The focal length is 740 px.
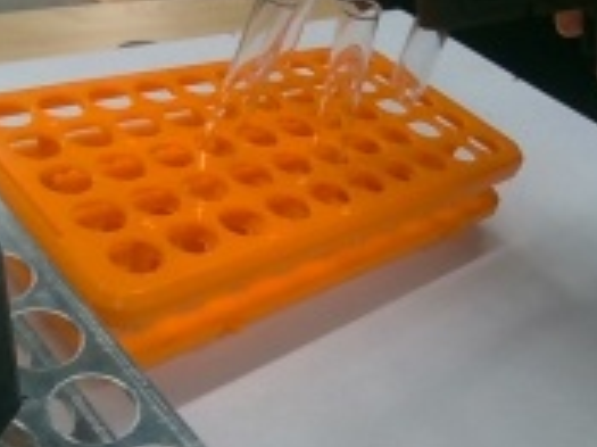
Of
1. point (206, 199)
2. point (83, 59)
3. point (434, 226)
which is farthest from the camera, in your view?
point (83, 59)

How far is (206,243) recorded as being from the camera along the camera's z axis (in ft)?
0.849

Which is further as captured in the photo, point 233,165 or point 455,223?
point 455,223

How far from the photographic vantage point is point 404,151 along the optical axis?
0.339 meters

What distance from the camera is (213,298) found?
0.261 m

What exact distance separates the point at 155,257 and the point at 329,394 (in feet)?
0.280

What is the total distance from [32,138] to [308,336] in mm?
131

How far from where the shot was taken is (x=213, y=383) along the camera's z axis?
266 mm

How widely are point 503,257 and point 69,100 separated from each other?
8.85 inches

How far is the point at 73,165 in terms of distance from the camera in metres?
0.266

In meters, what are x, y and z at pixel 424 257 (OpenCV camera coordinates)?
(0.062, 0.017, 0.366)

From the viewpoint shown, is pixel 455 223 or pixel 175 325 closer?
pixel 175 325

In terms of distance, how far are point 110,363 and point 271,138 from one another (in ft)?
0.567

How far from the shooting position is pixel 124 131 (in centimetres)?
29.3

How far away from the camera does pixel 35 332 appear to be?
0.170 meters

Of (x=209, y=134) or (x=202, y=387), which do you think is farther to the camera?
(x=209, y=134)

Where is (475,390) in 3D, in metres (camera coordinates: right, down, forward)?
(0.072, 0.068, 0.298)

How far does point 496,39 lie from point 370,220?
1083 mm

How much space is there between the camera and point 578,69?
1178mm

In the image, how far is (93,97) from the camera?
31.4 cm

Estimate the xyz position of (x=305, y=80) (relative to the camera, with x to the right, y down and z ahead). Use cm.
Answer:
(0.3, -7.1, 37.3)

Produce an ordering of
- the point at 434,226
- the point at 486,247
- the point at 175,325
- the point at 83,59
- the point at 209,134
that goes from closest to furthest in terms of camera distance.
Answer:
1. the point at 175,325
2. the point at 209,134
3. the point at 434,226
4. the point at 486,247
5. the point at 83,59

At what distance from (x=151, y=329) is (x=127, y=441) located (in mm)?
94
